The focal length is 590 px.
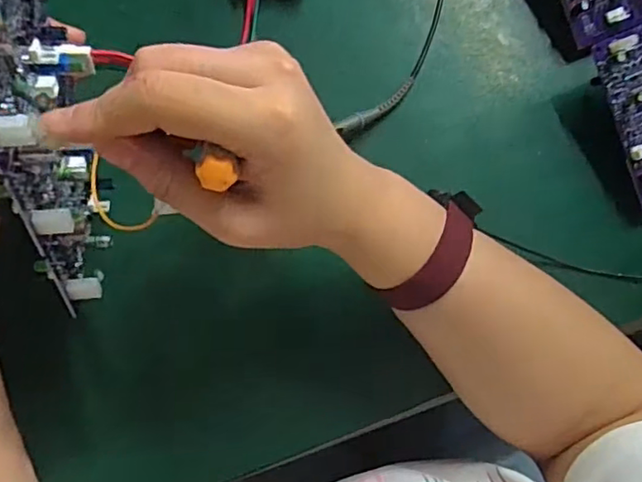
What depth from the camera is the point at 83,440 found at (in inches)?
13.98

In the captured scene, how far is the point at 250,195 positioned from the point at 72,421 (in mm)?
202

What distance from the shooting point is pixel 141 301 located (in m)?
0.366

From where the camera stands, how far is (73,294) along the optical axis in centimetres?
29.4

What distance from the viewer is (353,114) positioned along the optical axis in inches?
14.50

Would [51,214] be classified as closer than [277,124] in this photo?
No

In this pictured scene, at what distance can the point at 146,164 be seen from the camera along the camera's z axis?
0.761 feet

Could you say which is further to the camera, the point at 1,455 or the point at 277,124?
the point at 1,455

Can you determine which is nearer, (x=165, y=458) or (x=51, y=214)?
(x=51, y=214)

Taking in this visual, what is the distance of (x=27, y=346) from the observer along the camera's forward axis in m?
0.352

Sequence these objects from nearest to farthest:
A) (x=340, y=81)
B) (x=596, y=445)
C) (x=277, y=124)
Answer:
(x=277, y=124) < (x=596, y=445) < (x=340, y=81)

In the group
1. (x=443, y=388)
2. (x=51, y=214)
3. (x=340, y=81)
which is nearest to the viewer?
(x=51, y=214)

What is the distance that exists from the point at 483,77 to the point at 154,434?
1.006 ft

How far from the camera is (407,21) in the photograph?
0.386m

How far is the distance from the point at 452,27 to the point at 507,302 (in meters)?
0.198

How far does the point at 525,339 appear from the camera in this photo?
0.294m

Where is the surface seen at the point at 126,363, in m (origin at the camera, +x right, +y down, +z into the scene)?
(-0.114, 0.073, 0.364)

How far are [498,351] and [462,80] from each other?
0.185 metres

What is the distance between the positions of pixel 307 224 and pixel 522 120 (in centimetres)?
20.7

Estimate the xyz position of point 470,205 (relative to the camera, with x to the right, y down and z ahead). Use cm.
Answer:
(8.0, -1.9, 30.5)

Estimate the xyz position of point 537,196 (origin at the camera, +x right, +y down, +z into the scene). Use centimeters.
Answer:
(14.6, -3.0, 38.0)

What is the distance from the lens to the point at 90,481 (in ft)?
1.154

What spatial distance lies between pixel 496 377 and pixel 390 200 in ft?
0.370
